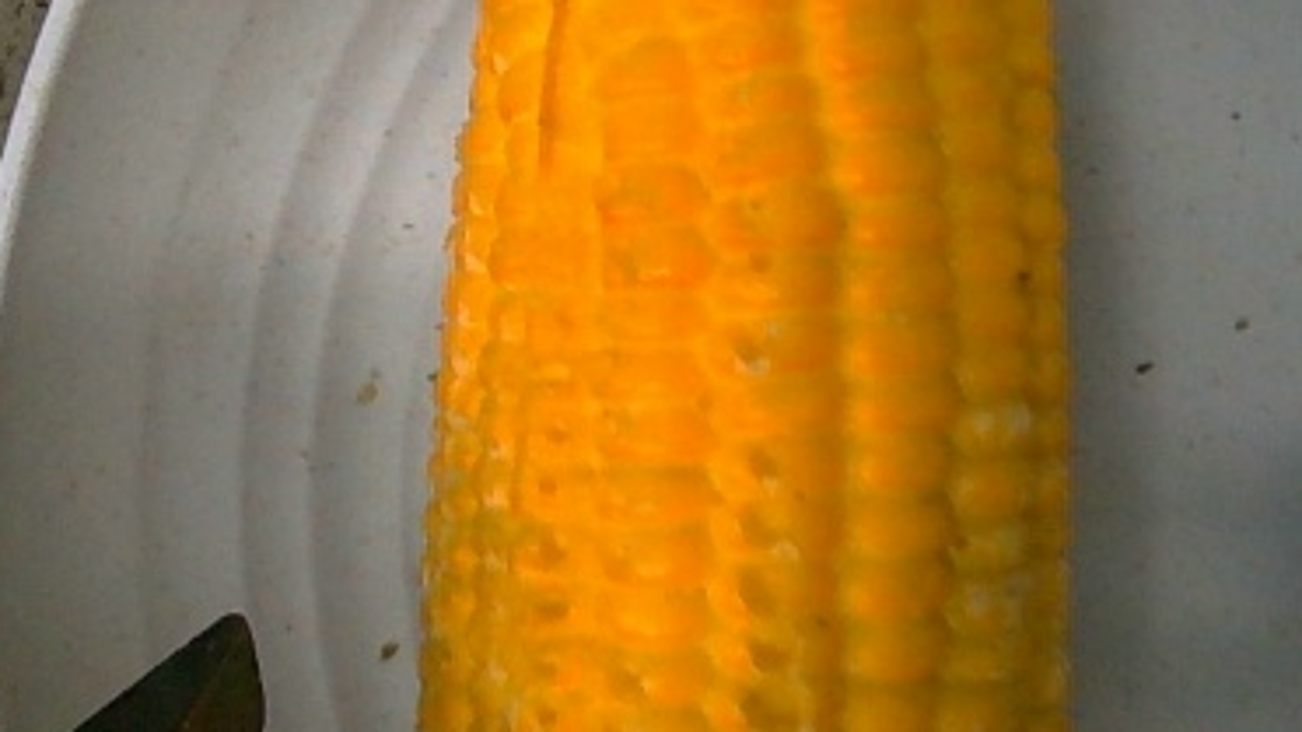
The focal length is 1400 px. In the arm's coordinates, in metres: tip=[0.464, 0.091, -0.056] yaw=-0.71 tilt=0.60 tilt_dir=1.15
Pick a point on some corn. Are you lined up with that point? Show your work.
Corn: pixel (764, 288)
Spot straight below the gripper: (804, 651)
Error right in the picture ≈ -0.001 m
Error up in the picture ≈ 0.026 m
Picture right, in the arm's axes = (cos(yaw), sin(yaw)) = (cos(-0.71), sin(-0.71)) = (0.758, -0.652)
Picture up, in the arm's axes = (-sin(yaw), cos(yaw)) = (0.652, 0.758)
Move = error right · picture right + error up · picture up = -0.001 · (0.758, -0.652) + 0.026 · (0.652, 0.758) = (0.016, 0.020) m
New position = tip + move = (0.464, 0.091) + (0.016, 0.020) = (0.480, 0.111) m
Distance to move = √(0.016² + 0.020²) = 0.026 m
Lined up (within 0.02 m)? 0.026 ≥ 0.02, so no
